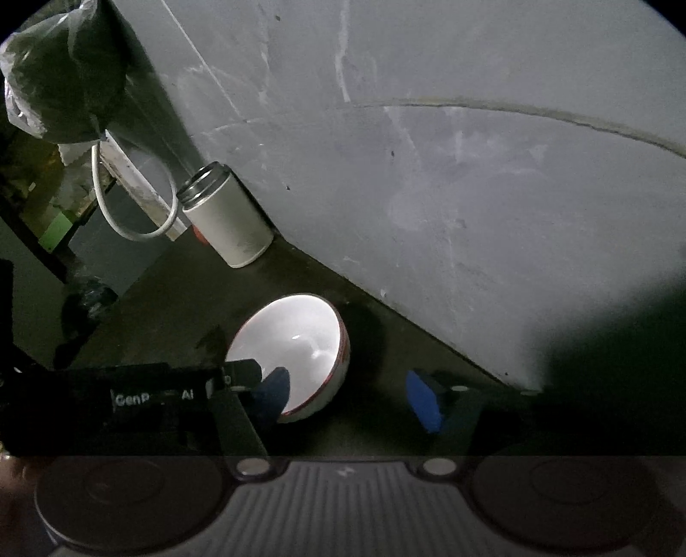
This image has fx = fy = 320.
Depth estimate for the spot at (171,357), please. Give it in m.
0.286 m
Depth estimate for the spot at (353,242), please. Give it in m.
0.179 m
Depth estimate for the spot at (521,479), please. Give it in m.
0.047 m
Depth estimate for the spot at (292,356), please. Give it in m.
0.195 m
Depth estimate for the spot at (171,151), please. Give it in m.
0.544 m
